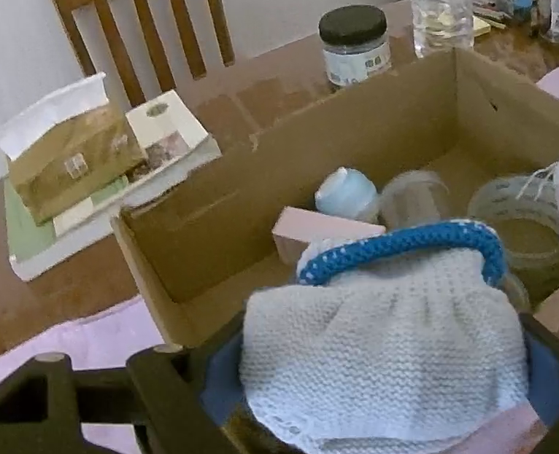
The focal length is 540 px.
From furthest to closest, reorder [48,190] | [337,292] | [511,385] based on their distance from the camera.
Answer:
[48,190] > [337,292] > [511,385]

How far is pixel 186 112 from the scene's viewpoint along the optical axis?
574mm

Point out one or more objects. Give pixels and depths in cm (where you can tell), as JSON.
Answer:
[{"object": "open brown cardboard box", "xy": [218, 228], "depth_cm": 39.9}, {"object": "small pale blue jar", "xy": [345, 194], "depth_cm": 39.4}, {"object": "pink rectangular block", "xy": [313, 230]}]

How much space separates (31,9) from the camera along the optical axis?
1090 millimetres

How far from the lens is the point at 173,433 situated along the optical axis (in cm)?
7.6

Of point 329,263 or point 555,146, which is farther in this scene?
point 555,146

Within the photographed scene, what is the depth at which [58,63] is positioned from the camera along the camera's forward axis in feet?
3.916

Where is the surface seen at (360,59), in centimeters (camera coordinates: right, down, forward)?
(8.0, -17.1, 53.2)

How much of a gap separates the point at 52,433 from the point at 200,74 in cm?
128.1

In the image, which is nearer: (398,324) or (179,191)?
(398,324)

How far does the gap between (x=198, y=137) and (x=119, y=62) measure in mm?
785

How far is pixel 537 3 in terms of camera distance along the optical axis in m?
0.591

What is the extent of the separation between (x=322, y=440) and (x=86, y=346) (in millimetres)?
336

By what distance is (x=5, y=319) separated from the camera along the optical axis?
0.460 metres

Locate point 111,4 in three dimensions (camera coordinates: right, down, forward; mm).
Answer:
(-405, -495, 1136)

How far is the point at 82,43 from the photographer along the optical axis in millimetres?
1137

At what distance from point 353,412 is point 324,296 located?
0.031 metres

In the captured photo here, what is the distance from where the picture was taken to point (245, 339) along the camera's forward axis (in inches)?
5.10
